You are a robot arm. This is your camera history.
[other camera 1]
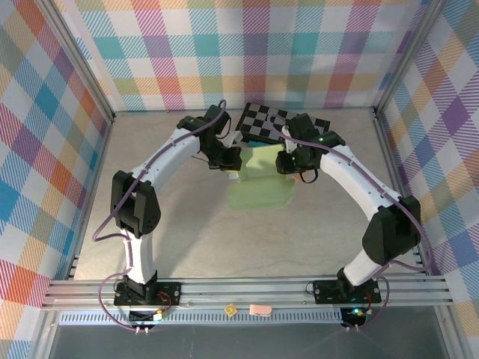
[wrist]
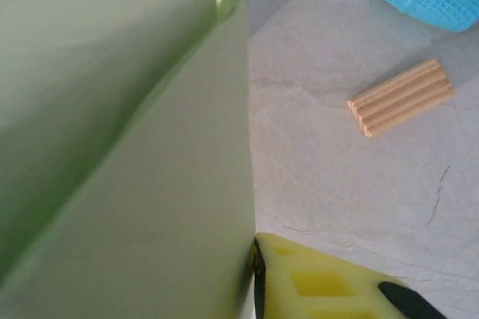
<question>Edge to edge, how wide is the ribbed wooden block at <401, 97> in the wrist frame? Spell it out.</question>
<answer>Three centimetres</answer>
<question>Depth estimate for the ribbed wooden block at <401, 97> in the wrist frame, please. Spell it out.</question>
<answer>Twenty-two centimetres</answer>
